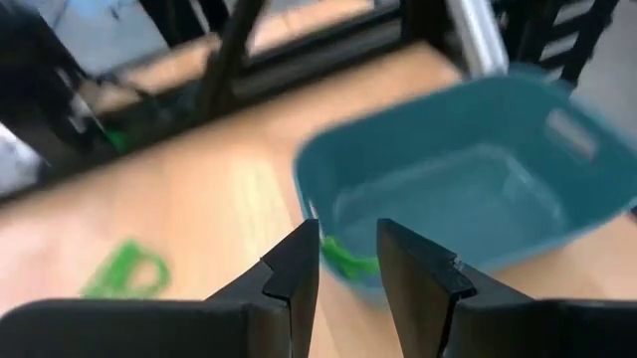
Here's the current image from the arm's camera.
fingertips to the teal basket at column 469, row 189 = 13.6 cm
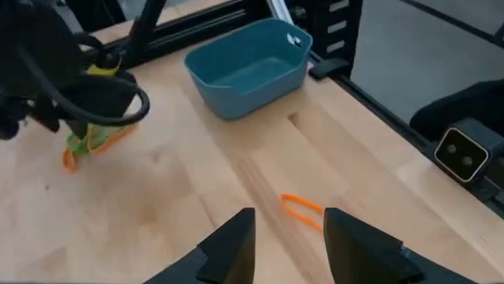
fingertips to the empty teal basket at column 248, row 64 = 38.8 cm
